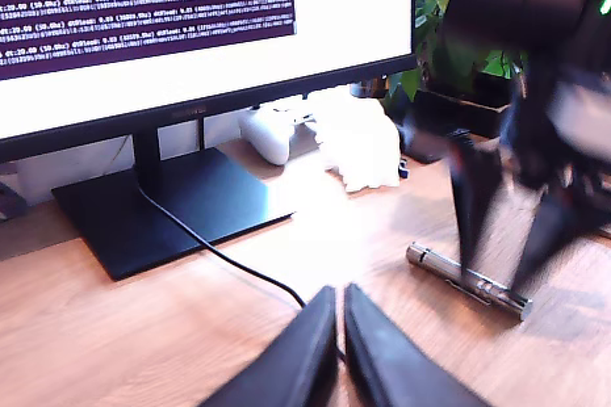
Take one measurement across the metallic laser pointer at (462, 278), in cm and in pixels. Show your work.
Physical size ~ 11.3 cm
Endpoints: (407, 250), (529, 313)
Apparent size = sqrt((529 - 407)**2 + (313 - 250)**2) = 137 px
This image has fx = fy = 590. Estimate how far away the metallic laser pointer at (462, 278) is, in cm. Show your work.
Depth = focal length * physical size / apparent size = 590 * 11.3 / 137 = 48.7 cm
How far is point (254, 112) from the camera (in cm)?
71.6
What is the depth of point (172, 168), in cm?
65.7
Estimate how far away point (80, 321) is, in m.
0.446
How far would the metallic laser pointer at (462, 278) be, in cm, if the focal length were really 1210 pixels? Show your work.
Depth = focal length * physical size / apparent size = 1210 * 11.3 / 137 = 99.8 cm
